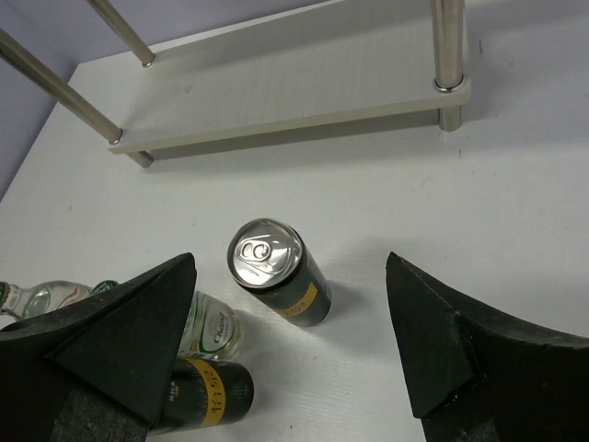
Query: The can at (271,261) or the bottle at (212,335), which one's closer?
a: the bottle
b: the can
Result: b: the can
Query: Quick one: is the can at (271,261) under 37 millimeters wide?
a: Yes
b: No
Result: b: No
Query: I'm wondering how far the can at (271,261) is from the bottle at (212,335).
a: 132 millimeters
b: 73 millimeters
c: 241 millimeters
Result: a: 132 millimeters
